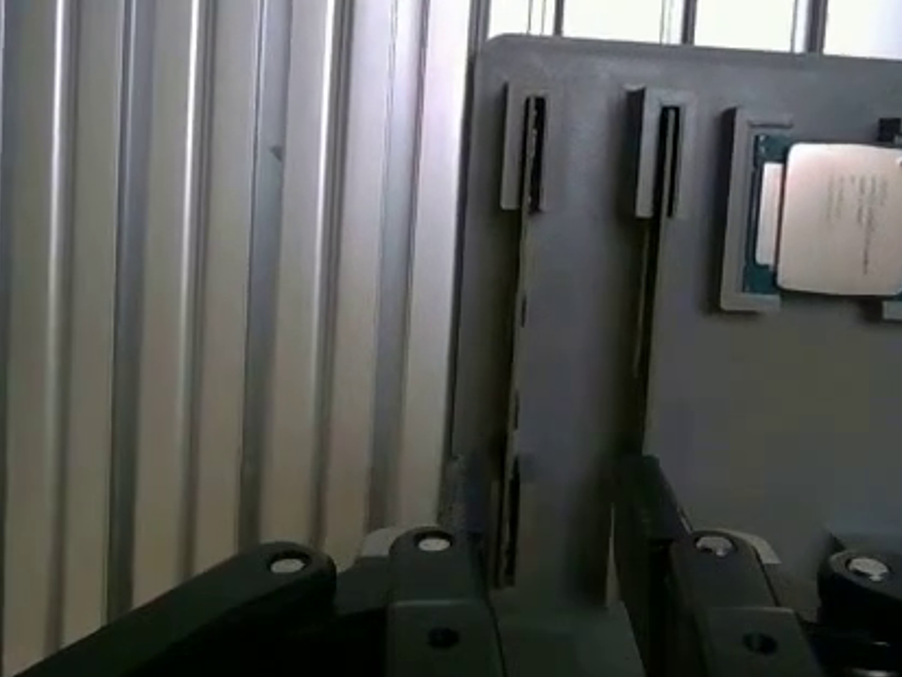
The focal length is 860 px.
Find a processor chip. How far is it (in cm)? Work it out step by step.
Pixel: (846, 191)
Edges: (844, 294), (851, 144)
Span in pixels = √((851 - 844)² + (294 - 144)²) = 150 px
True span ≈ 4.2 cm
Distance = focal length · true span / span in pixels = 860 · 4.2 / 150 = 24.1 cm
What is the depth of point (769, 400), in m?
0.258
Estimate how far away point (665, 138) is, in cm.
22.8
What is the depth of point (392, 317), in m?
0.264
